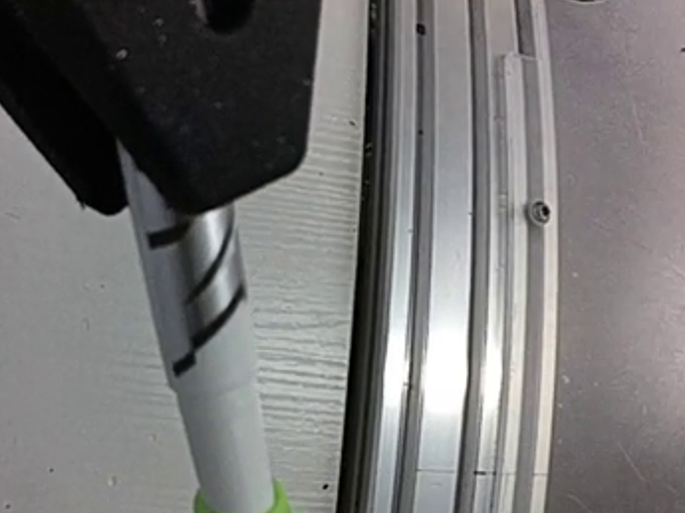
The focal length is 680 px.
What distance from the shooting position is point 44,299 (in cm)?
24.4

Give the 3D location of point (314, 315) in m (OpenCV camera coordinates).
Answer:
(-0.012, 0.024, 0.282)

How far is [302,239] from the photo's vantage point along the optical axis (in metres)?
0.287

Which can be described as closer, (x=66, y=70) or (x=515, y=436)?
(x=66, y=70)

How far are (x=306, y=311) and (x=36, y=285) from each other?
111 millimetres

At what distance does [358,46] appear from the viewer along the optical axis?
0.318 m

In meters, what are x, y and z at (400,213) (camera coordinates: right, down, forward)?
(0.025, -0.019, 0.293)

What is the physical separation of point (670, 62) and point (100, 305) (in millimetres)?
366

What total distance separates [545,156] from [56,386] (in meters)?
0.249

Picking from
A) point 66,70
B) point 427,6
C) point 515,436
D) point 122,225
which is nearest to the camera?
point 66,70

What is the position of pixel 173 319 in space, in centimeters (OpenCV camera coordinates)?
(-1.6, 0.6, 6.2)

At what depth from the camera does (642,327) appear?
0.336 metres

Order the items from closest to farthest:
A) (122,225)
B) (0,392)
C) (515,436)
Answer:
1. (0,392)
2. (122,225)
3. (515,436)

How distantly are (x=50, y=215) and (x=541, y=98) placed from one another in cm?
24.2

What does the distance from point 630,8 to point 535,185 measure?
0.549 feet

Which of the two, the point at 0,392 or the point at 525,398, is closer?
the point at 0,392

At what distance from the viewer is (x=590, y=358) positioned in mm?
319

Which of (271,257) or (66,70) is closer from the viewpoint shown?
(66,70)

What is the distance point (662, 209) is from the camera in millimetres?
359

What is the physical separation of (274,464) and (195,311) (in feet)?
0.709

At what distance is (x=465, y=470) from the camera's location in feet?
0.923

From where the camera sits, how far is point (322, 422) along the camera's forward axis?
0.274 meters

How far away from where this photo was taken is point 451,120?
31.4 centimetres
